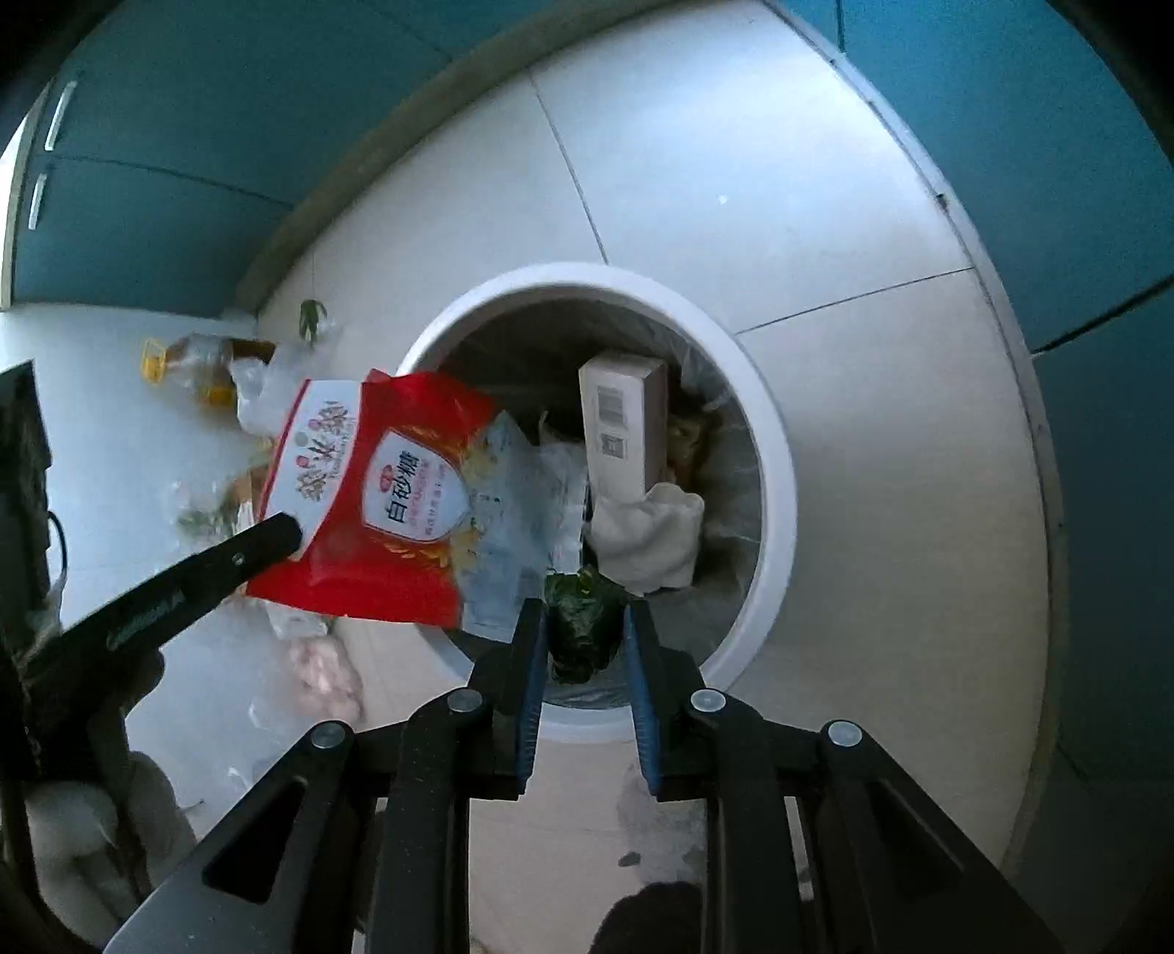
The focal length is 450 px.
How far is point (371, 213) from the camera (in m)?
0.56
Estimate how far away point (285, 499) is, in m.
0.18
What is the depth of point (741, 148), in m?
0.32
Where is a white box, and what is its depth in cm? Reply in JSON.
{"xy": [624, 425], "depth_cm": 23.3}
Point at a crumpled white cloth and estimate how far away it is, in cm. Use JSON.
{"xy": [650, 535], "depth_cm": 26.2}
